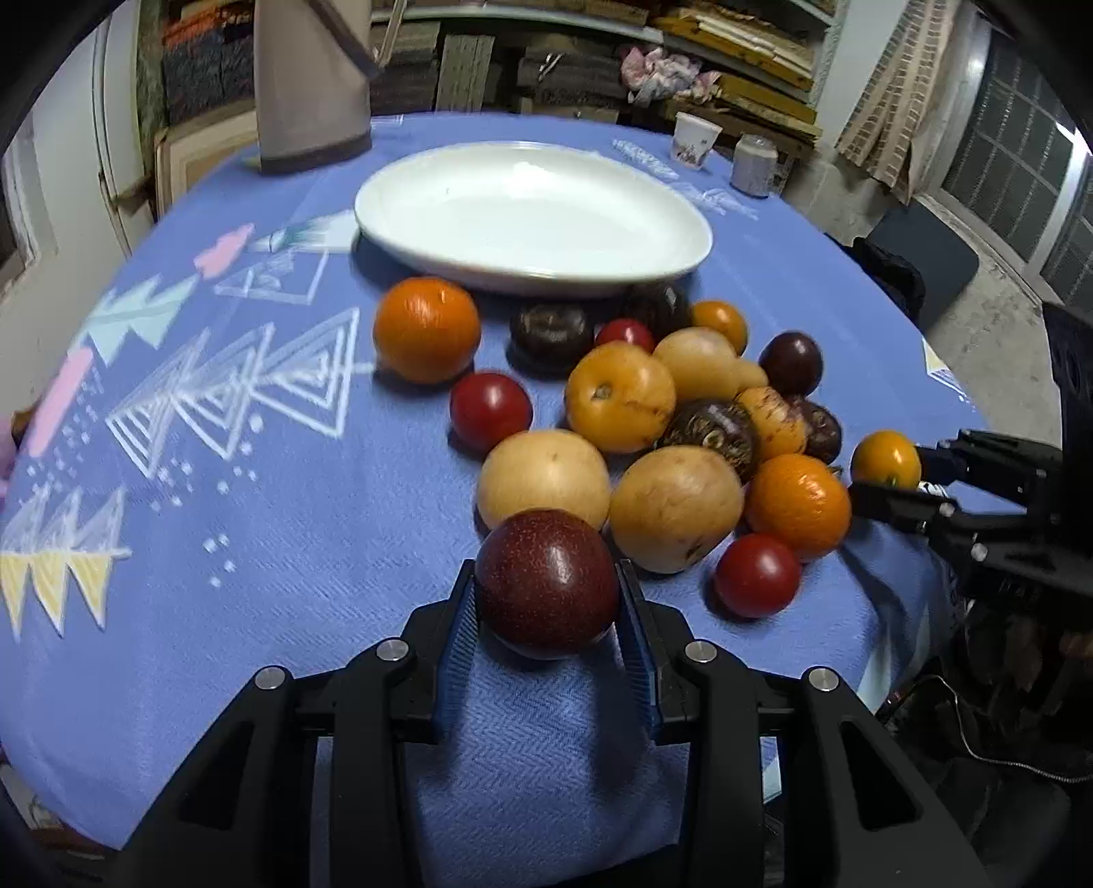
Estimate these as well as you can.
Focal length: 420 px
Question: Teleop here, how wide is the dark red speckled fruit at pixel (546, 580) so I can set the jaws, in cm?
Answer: 3.6

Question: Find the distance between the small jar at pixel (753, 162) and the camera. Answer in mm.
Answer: 434

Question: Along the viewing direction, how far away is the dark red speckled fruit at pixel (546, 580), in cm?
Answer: 9.5

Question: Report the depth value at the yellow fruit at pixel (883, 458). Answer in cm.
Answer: 14.1

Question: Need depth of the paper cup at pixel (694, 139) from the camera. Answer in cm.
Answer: 45.8

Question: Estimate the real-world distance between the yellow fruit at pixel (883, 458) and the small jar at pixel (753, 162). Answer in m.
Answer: 0.542

